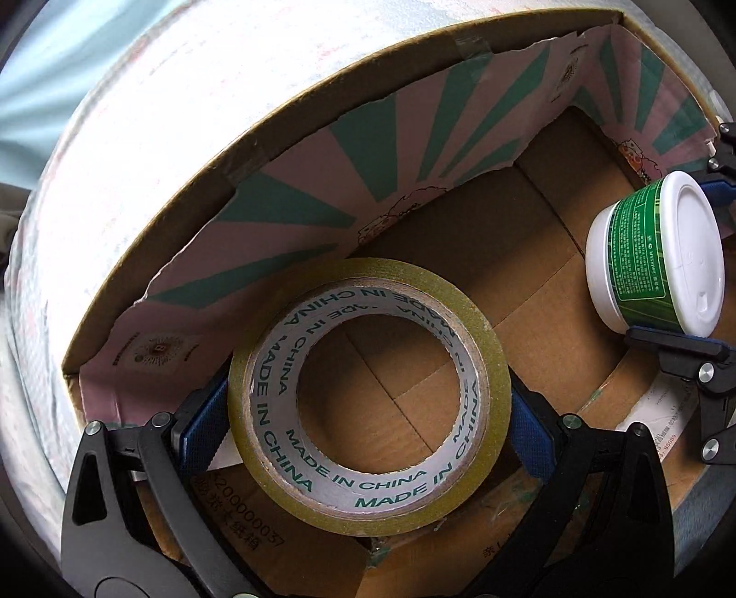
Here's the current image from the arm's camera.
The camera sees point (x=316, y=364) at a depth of 13.6 centimeters.
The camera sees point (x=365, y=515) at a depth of 6.9 centimeters.
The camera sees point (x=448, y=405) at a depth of 12.5 centimeters.
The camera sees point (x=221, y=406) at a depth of 8.4 centimeters.
